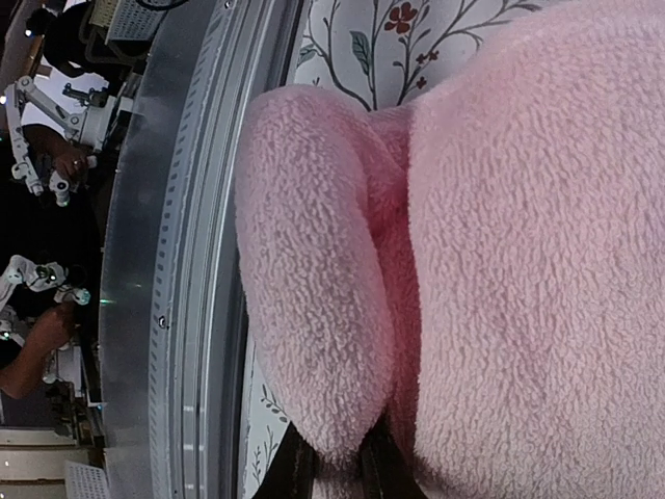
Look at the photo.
Input: Should you shift left or right to be lined up with the pink towel near x=490, y=212?
Output: Right for the pink towel near x=490, y=212.
Input: What's the image-vertical offset of the pink towel near x=490, y=212 from the gripper's line in the wrist camera?
Output: 0.066 m up.
Input: Distance of the pink towel near x=490, y=212 from the lens?
Output: 0.064 m.
